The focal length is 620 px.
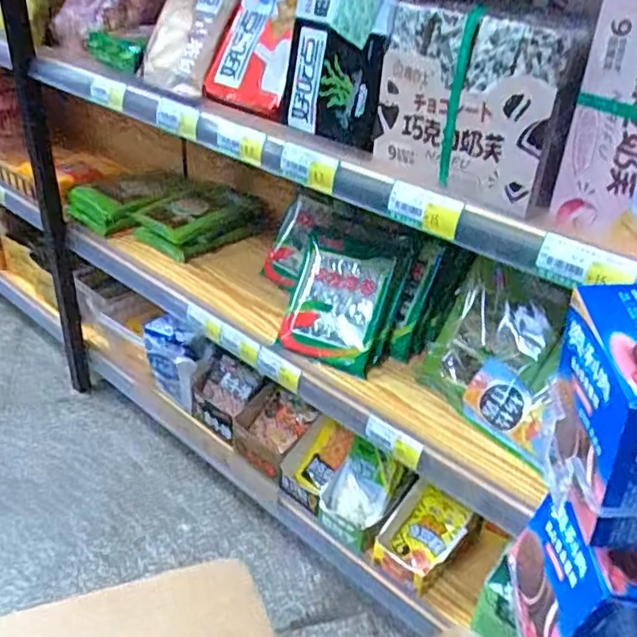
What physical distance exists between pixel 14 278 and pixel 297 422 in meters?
0.78

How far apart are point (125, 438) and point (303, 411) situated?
388mm

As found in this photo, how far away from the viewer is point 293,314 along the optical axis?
0.87m

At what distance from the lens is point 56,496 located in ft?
3.58

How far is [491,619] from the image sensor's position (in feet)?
2.47

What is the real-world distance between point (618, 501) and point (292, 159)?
0.52 m

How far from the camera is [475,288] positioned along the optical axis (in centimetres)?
79.8

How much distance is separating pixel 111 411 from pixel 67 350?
23.4 cm

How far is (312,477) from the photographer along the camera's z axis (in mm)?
1006

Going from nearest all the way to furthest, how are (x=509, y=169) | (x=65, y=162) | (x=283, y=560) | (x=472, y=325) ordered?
(x=509, y=169) < (x=472, y=325) < (x=283, y=560) < (x=65, y=162)

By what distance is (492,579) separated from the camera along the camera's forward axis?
0.75 meters

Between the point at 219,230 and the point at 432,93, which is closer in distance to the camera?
the point at 432,93

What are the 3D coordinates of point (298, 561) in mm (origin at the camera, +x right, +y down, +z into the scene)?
(-33, 399, 1025)

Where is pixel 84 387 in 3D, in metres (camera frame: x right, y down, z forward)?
(-0.498, 0.147, 1.326)

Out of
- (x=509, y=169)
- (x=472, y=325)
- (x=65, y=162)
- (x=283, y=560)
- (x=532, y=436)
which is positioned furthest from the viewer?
(x=65, y=162)

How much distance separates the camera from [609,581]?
1.180 feet

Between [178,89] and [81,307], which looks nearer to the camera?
[178,89]

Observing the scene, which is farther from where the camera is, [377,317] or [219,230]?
[219,230]

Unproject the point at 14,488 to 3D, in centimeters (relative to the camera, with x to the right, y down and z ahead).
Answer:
(-53.9, 30.2, 110.6)

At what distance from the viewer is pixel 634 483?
0.30 meters

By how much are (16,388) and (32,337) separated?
15.8cm

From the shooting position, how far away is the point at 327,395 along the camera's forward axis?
2.729ft

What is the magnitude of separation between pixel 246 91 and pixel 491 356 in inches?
18.42
